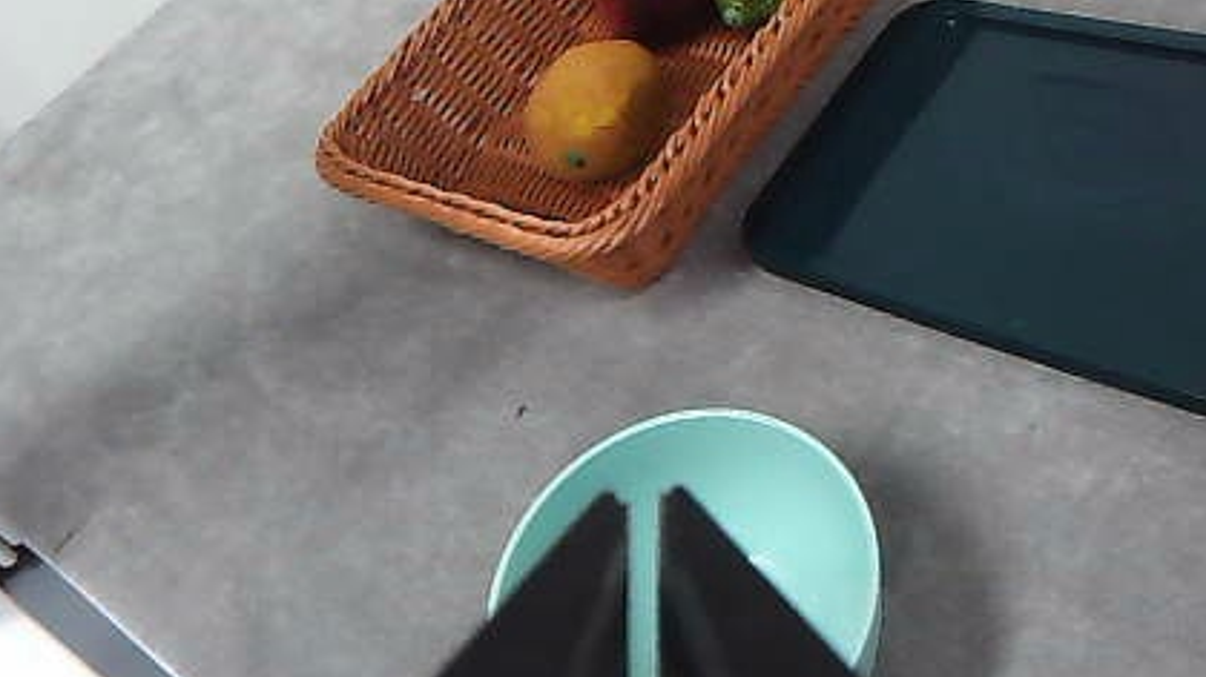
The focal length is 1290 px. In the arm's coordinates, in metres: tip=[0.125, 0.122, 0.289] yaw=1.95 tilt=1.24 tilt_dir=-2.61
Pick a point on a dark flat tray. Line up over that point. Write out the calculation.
Dark flat tray: at (1164, 222)
Spot straight below the gripper: below the picture
Offset right in the picture ≈ 0.095 m
Offset up in the picture ≈ 0.274 m
Picture right, in the arm's axes = (cos(yaw), sin(yaw)) = (cos(1.95), sin(1.95)) = (-0.370, 0.929)
Picture up, in the arm's axes = (-sin(yaw), cos(yaw)) = (-0.929, -0.370)
Move = offset right × picture right + offset up × picture up = 0.095 × (-0.370, 0.929) + 0.274 × (-0.929, -0.370) = (-0.290, -0.013) m
Goal = tip + move = (0.125, 0.122) + (-0.290, -0.013) = (-0.165, 0.109) m
Length of the move = √((-0.290)² + (-0.013)²) = 0.290 m
Lined up to begin with (within 0.02 m)? 0.290 ≥ 0.02, so no
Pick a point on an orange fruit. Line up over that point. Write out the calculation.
Orange fruit: at (595, 107)
Spot straight below the gripper: below the picture
Offset right in the picture ≈ -0.103 m
Offset up in the picture ≈ 0.365 m
Picture right, in the arm's axes = (cos(yaw), sin(yaw)) = (cos(1.95), sin(1.95)) = (-0.370, 0.929)
Picture up, in the arm's axes = (-sin(yaw), cos(yaw)) = (-0.929, -0.370)
Move = offset right × picture right + offset up × picture up = -0.103 × (-0.370, 0.929) + 0.365 × (-0.929, -0.370) = (-0.301, -0.231) m
Goal = tip + move = (0.125, 0.122) + (-0.301, -0.231) = (-0.176, -0.109) m
Length of the move = √((-0.301)² + (-0.231)²) = 0.379 m
Lined up to begin with (within 0.02 m)? 0.379 ≥ 0.02, so no
